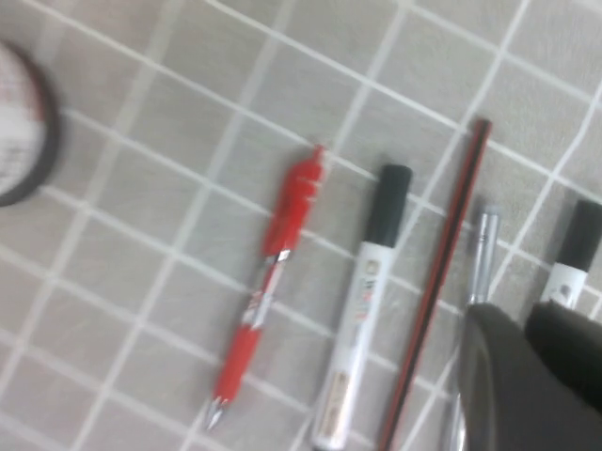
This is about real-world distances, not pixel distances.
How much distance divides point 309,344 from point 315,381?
0.061 ft

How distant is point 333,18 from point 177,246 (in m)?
0.134

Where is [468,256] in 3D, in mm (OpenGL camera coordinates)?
(85, -12, -277)

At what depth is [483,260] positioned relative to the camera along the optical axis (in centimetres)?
27.6

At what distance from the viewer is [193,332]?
0.941ft

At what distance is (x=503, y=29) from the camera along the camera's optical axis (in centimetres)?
26.7

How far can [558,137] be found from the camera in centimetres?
27.0

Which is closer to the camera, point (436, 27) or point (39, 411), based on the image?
point (436, 27)

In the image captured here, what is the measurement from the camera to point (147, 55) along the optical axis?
277 mm

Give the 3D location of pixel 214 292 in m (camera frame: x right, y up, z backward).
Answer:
(-0.039, -0.031, -0.285)

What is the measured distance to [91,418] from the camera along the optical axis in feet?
0.956

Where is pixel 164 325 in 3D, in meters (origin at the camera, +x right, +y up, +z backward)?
(-0.065, -0.047, -0.287)

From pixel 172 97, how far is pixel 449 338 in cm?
18.0

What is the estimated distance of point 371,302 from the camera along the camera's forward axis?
267 millimetres

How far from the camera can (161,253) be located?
0.285m

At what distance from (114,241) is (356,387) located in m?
0.139

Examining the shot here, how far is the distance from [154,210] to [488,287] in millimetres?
168

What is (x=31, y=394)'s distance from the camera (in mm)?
292

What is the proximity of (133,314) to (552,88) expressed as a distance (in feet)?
0.755
